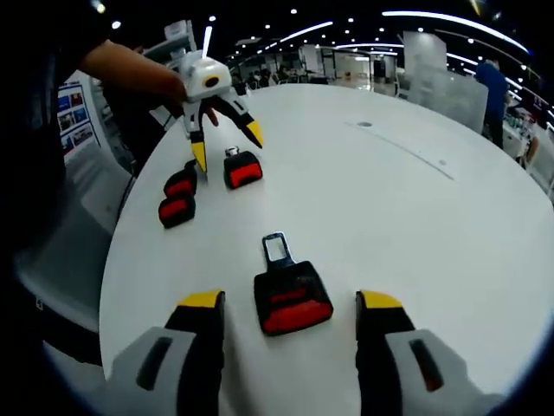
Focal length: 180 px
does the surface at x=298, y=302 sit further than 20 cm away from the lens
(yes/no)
No.
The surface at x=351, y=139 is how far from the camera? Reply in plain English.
Roughly 33.0 cm.
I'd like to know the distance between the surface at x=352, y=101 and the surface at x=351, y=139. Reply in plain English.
Best guess: 42.0 cm.
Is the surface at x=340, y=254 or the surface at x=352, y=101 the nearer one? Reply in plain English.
The surface at x=340, y=254, by the look of it.
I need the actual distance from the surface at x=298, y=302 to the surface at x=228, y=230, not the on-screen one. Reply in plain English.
Approximately 12.4 cm.
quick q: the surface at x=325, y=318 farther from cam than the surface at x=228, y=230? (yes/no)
No.
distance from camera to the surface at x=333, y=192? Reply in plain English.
Estimated at 21.9 cm.
